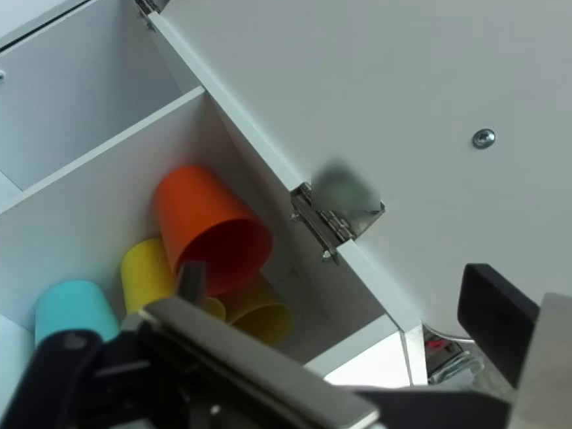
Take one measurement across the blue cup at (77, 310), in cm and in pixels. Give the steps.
True size ≈ 5.9 cm
Edges: (35, 314), (110, 308)
Apparent size = √((110 - 35)² + (314 - 308)²) = 75 px
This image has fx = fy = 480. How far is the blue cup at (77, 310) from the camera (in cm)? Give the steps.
Depth = focal length · true size / apparent size = 480 · 5.9 / 75 = 37.8 cm
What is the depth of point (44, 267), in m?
0.383
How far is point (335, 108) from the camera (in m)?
0.273
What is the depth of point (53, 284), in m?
0.398
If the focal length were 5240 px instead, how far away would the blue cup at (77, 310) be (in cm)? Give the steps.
Depth = focal length · true size / apparent size = 5240 · 5.9 / 75 = 412.2 cm
